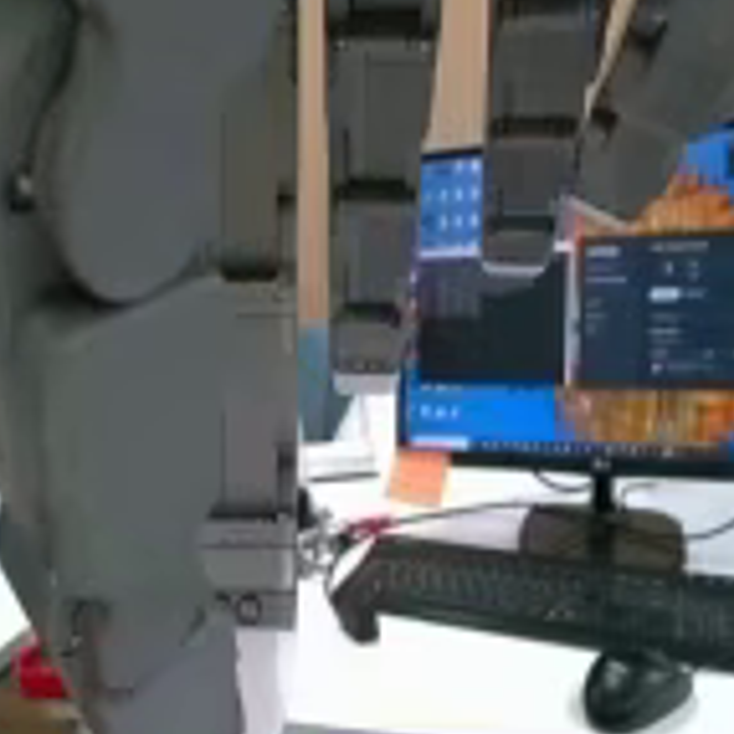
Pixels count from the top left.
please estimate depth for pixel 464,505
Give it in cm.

108 cm

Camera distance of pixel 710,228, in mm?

870 mm

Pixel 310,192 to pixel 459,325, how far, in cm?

173 cm

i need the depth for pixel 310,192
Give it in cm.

261 cm

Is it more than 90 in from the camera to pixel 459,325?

no

